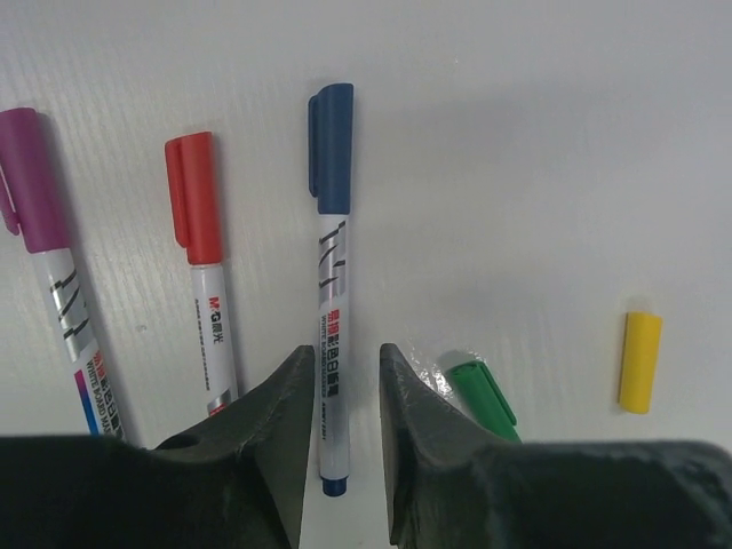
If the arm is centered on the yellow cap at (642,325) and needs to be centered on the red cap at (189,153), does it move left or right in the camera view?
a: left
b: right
a
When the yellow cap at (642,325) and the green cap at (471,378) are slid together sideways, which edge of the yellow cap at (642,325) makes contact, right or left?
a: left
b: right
a
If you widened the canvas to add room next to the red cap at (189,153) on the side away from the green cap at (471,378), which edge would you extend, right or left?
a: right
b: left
b
